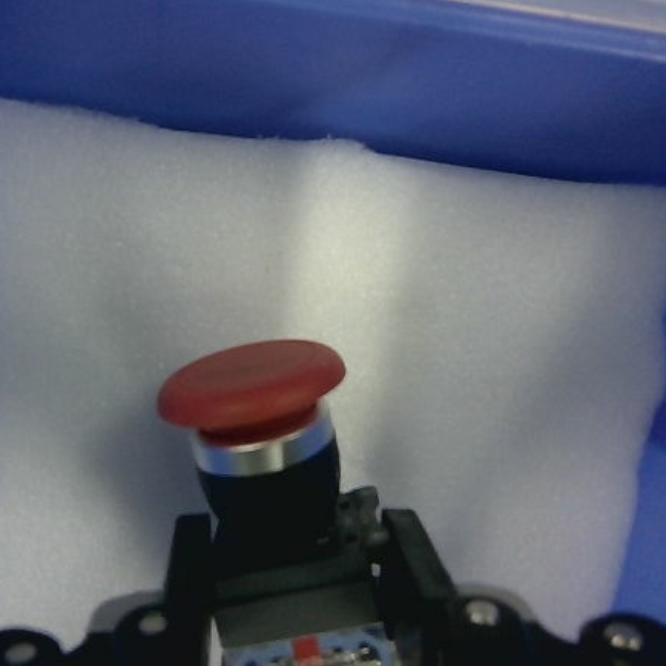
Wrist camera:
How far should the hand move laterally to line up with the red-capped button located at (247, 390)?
About 1.1 cm left, I think.
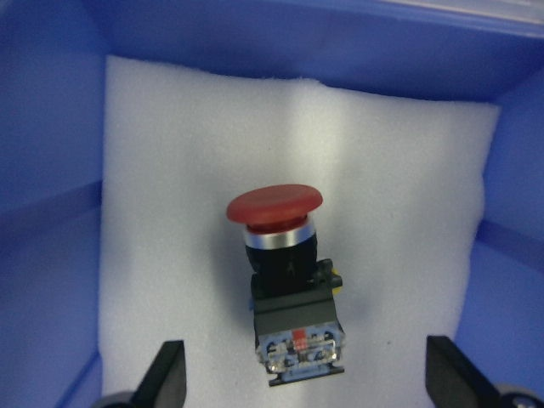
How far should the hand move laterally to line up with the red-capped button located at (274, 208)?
About 1.1 cm left, I think.
